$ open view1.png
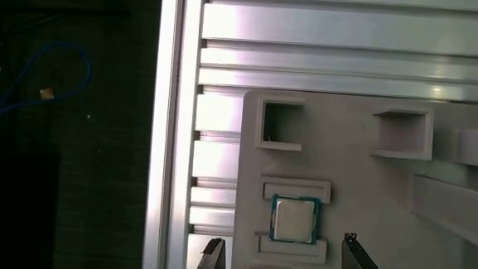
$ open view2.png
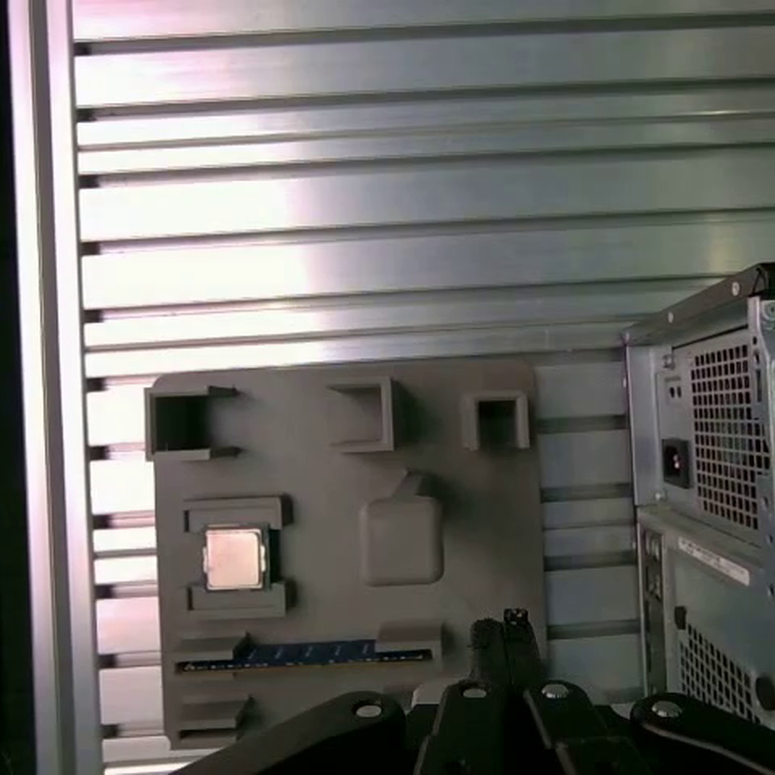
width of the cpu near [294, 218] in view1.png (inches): 1.5
